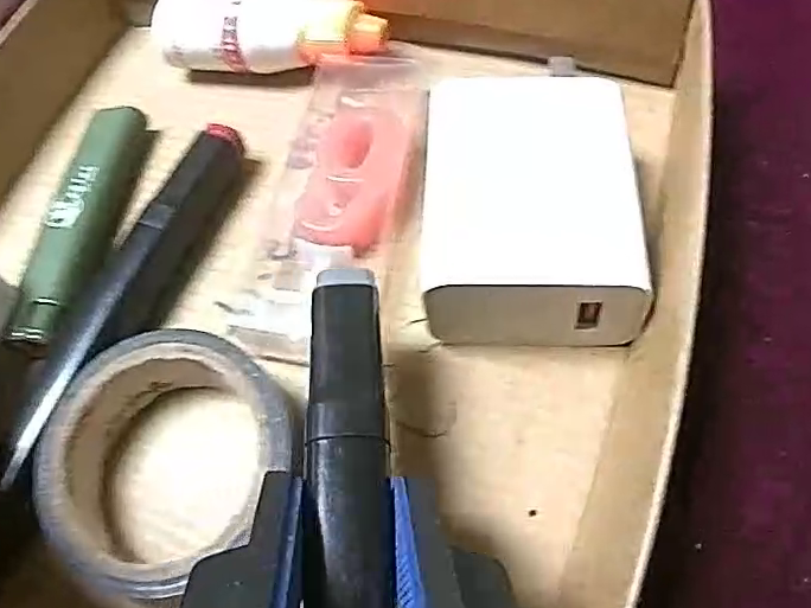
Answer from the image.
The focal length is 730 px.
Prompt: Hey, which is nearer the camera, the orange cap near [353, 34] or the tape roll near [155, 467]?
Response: The tape roll.

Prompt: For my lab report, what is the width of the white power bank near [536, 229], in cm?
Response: About 4.6 centimetres.

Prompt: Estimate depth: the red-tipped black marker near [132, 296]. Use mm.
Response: About 172 millimetres.

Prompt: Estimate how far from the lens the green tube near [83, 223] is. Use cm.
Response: About 18.8 centimetres.

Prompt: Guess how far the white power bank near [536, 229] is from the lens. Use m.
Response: About 0.141 metres.

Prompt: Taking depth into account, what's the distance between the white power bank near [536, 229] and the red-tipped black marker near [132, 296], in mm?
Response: About 95 millimetres.

